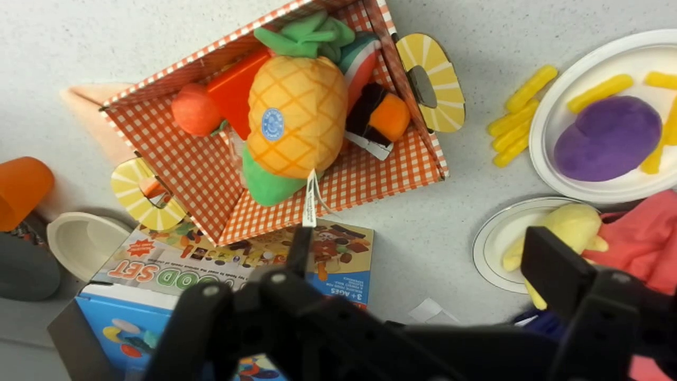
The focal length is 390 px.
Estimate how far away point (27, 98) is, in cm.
47.1
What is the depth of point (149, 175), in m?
0.39
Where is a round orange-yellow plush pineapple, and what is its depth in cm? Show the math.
Pixel: (299, 91)
Endpoints: (294, 177), (300, 58)
Apparent size = √((300 - 294)² + (177 - 58)²) = 119 px
True size ≈ 9.1 cm
Depth = focal length × true size / apparent size = 390 × 9.1 / 119 = 29.8 cm
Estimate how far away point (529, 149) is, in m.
0.40
